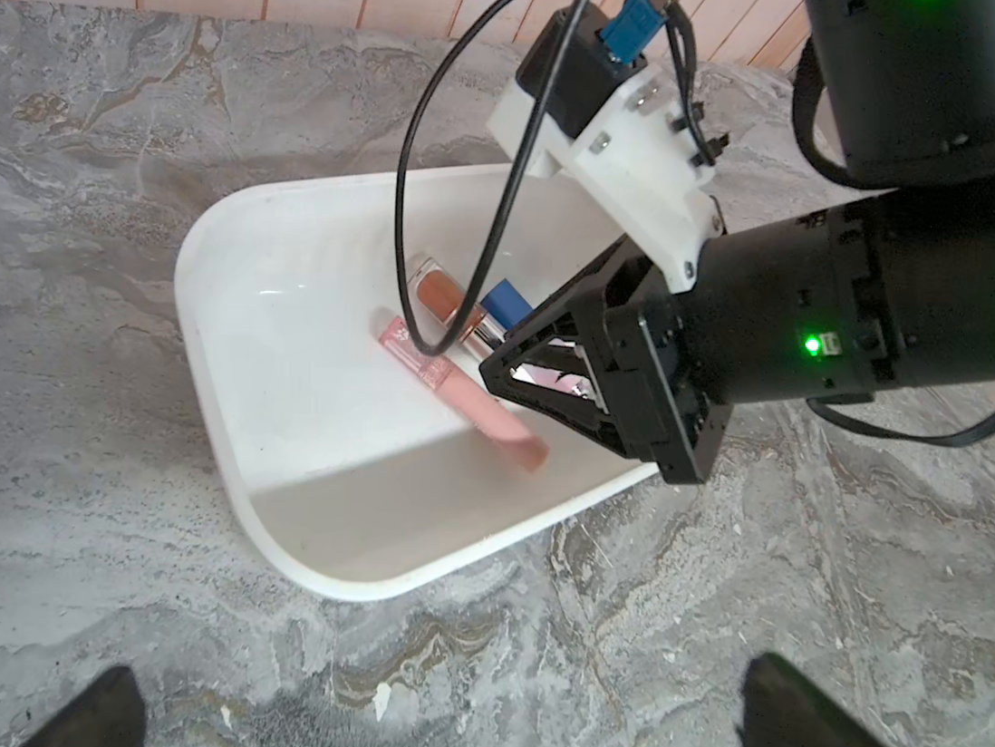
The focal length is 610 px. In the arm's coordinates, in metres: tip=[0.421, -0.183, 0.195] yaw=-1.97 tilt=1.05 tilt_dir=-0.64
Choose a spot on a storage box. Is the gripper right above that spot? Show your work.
Storage box: pixel (193, 308)
Going straight down, the gripper lands at: (271, 706)
Error right in the image ≈ -0.054 m
Error up in the image ≈ 0.118 m
Image right, in the arm's axes = (cos(yaw), sin(yaw)) = (cos(-1.97), sin(-1.97)) = (-0.389, -0.921)
Image up, in the arm's axes = (-sin(yaw), cos(yaw)) = (0.921, -0.389)
Move = error right * image right + error up * image up = -0.054 * (-0.389, -0.921) + 0.118 * (0.921, -0.389) = (0.130, 0.004) m
New position = tip + move = (0.421, -0.183) + (0.130, 0.004) = (0.551, -0.179) m
Length of the move = sqrt(0.130^2 + 0.004^2) = 0.130 m
Lined up (within 0.02 m)? 0.130 >= 0.02, so no
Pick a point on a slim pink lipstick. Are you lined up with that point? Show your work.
Slim pink lipstick: pixel (438, 381)
Going straight down, the gripper lands at: (271, 706)
Error right in the image ≈ 0.057 m
Error up in the image ≈ 0.127 m
Image right, in the arm's axes = (cos(yaw), sin(yaw)) = (cos(-1.97), sin(-1.97)) = (-0.389, -0.921)
Image up, in the arm's axes = (-sin(yaw), cos(yaw)) = (0.921, -0.389)
Move = error right * image right + error up * image up = 0.057 * (-0.389, -0.921) + 0.127 * (0.921, -0.389) = (0.095, -0.102) m
New position = tip + move = (0.421, -0.183) + (0.095, -0.102) = (0.516, -0.285) m
Length of the move = sqrt(0.095^2 + (-0.102)^2) = 0.139 m
Lined up (within 0.02 m)? 0.139 >= 0.02, so no
